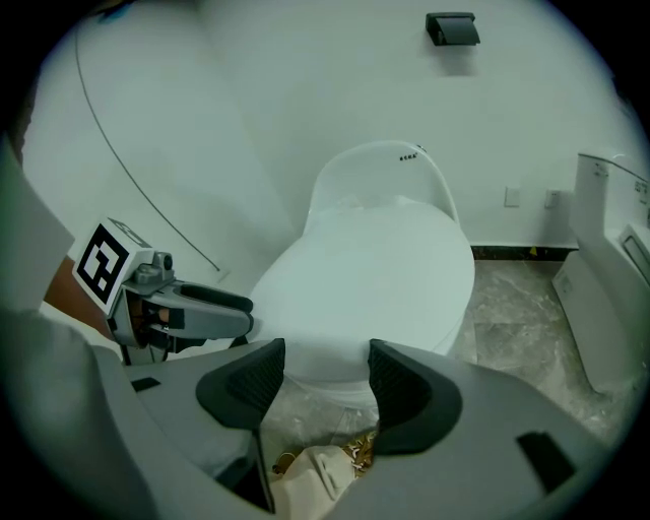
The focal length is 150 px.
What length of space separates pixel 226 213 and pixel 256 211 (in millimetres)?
186

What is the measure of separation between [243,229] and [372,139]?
806 millimetres

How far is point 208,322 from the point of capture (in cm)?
11.4

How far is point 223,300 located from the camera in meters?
0.18

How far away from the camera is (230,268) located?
76.5 cm

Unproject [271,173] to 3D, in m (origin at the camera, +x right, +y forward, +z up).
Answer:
(-0.354, 0.896, 0.579)

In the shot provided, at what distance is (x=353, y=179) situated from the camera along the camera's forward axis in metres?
0.43

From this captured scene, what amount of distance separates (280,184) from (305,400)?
1.15 m

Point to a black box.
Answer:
[451,26]

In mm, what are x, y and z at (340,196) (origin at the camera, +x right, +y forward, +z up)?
(48, 468, 207)

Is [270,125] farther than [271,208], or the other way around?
[271,208]

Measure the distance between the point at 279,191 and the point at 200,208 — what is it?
1.688 feet

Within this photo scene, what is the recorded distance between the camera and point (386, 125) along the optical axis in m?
0.49

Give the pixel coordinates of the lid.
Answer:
(376, 273)

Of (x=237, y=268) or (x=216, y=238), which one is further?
(x=237, y=268)

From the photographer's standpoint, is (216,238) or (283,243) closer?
(216,238)

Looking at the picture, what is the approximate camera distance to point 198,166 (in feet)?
1.85

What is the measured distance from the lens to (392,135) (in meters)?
0.51

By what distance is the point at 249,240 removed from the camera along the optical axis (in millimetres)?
852
